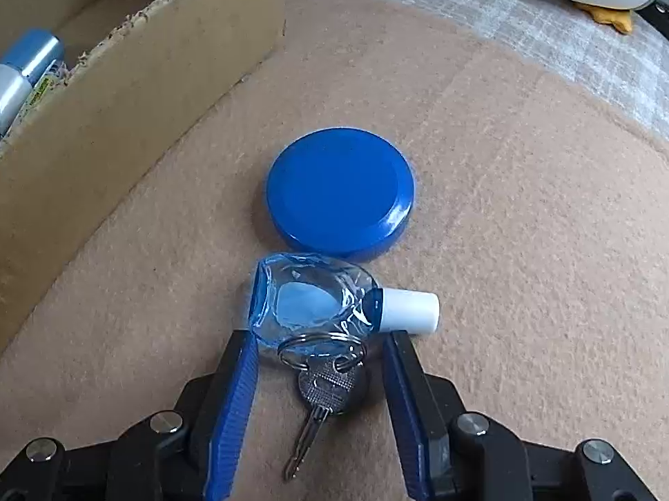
Input: Could you estimate how far the box is from the camera? (Unit: cm)
Output: about 11.5 cm
Input: To grasp the blue round lid at (341, 190), what opening width is needed? (Unit: cm)
Output: about 4.9 cm
Input: Depth reading at the white cap? (Unit: cm)
Output: about 11.9 cm
